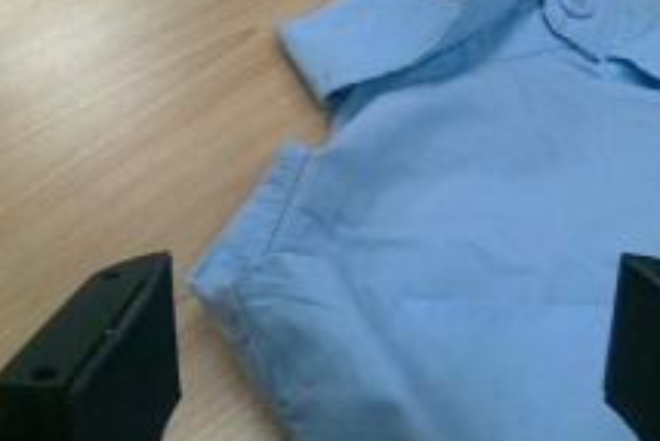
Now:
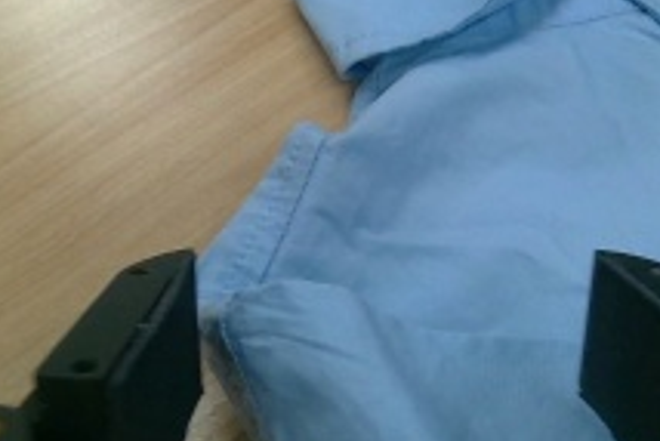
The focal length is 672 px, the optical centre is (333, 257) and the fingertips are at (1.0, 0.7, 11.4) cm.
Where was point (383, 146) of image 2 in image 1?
[357, 157]
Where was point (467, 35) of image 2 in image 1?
[424, 68]
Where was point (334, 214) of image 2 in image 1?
[318, 212]
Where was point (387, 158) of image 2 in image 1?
[360, 168]
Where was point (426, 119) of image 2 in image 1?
[392, 136]
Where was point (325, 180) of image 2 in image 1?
[309, 185]
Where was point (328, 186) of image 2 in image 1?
[312, 190]
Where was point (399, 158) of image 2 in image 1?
[370, 168]
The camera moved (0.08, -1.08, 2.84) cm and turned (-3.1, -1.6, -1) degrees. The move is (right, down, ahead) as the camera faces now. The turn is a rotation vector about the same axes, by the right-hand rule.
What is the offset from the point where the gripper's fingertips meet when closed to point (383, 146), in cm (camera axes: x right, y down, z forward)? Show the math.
In image 1: (357, 157)
Lens distortion: small
Corrected for the turn = (357, 157) rotated by (3.1, 1.6, 1) degrees = (378, 120)
Disparity in y = 120 − 146 = -26 px
Pixels from centre = 120 − 257 = -137 px
Depth = (focal length × move down − pixels from centre × move ahead) / disparity = (672 × (-1.08) − (-137) × 2.84) / (-26) = (-725.76 − (-389.08)) / (-26) = -336.68 / (-26) = 12.9 cm
Right of the camera = (x − centre x) × depth / focal length = (383 − 333) × 12.9 / 672 = 1.0 cm
Down from the camera = (y − centre y) × depth / focal length = (146 − 257) × 12.9 / 672 = -2.1 cm
Offset = (right, down, depth) − fingertips = (1.0, -2.1, 12.9) − (1.0, 0.7, 11.4) = (0.0, -2.8, 1.5) cm
Is that point where the fingertips would close? no
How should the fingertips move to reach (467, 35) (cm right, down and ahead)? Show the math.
In image 1: (424, 68)
Lens distortion: small
Corrected for the turn = (424, 68) rotated by (3.1, 1.6, 1) degrees = (449, 29)
Disparity in x = 449 − 467 = -18 px
Pixels from centre = 449 − 333 = 116 px
Depth = (focal length × move right − pixels from centre × move ahead) / disparity = (672 × 0.08 − 116 × 2.84) / (-18) = (53.76 − 329.44) / (-18) = -275.68 / (-18) = 15.3 cm
Right of the camera = (x − centre x) × depth / focal length = (467 − 333) × 15.3 / 672 = 3.1 cm
Down from the camera = (y − centre y) × depth / focal length = (35 − 257) × 15.3 / 672 = -5.1 cm
Offset = (right, down, depth) − fingertips = (3.1, -5.1, 15.3) − (1.0, 0.7, 11.4) = (2.1, -5.8, 3.9) cm
Is that point where the fingertips would close? no
